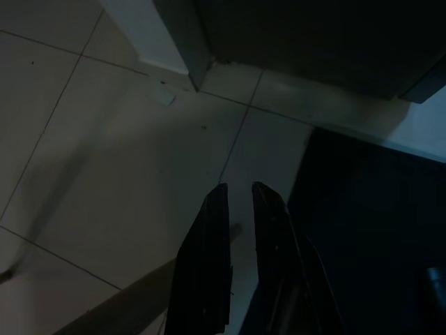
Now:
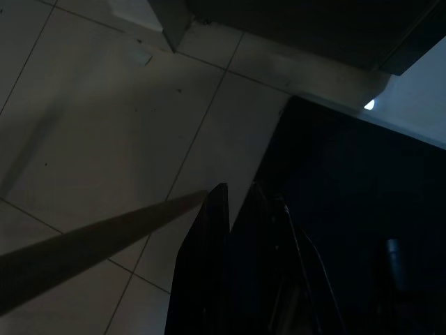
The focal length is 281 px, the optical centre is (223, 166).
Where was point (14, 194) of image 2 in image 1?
[44, 236]
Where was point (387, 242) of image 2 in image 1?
[428, 270]
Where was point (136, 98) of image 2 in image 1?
[163, 136]
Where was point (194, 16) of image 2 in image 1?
[214, 57]
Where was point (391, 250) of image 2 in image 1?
[433, 278]
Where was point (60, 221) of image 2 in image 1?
[90, 262]
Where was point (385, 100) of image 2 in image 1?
[408, 128]
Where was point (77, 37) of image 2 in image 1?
[103, 82]
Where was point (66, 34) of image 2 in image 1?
[92, 80]
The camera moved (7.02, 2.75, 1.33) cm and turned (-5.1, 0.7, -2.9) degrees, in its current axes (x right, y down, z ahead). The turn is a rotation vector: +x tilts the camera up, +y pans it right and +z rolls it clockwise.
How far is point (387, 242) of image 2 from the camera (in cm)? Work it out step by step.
In image 1: (428, 270)
Lens distortion: small
With the camera's turn undone = (428, 270) rotated by (5.1, -0.7, 2.9) degrees = (412, 251)
Parallax in x = 412 - 387 = 25 px
Pixels from centre = 412 - 223 = 189 px
Depth = (focal length * move right - pixels from centre * move ahead) / parallax = (281 * 7.02 - 189 * 1.33) / 25 = (1972.62 - 251.37) / 25 = 1721.25 / 25 = 68.8 cm
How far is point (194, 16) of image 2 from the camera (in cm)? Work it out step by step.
In image 1: (214, 57)
Lens distortion: small
With the camera's turn undone = (214, 57) rotated by (5.1, -0.7, 2.9) degrees = (217, 27)
Parallax in x = 217 - 194 = 23 px
Pixels from centre = 217 - 223 = -6 px
Depth = (focal length * move right - pixels from centre * move ahead) / parallax = (281 * 7.02 - (-6) * 1.33) / 23 = (1972.62 - (-7.98)) / 23 = 1980.6 / 23 = 86.1 cm
